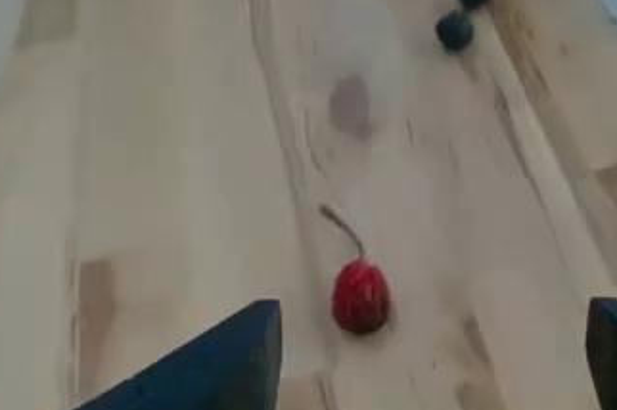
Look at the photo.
(1) I want to know the distance between the gripper fingertips and the small red stemmed fruit at (357, 292).
Solution: 8.8 cm.
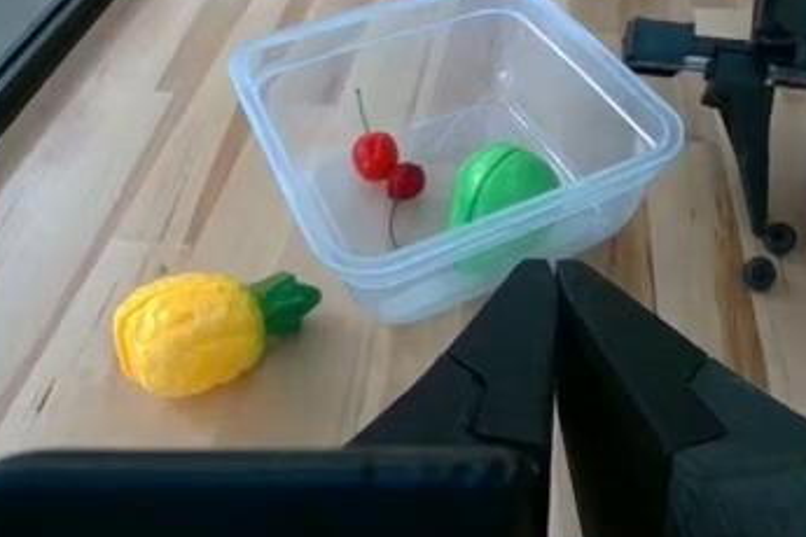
(2) I want to know the distance between the gripper fingertips and the green fruit at (508, 180).
Solution: 23.1 cm.
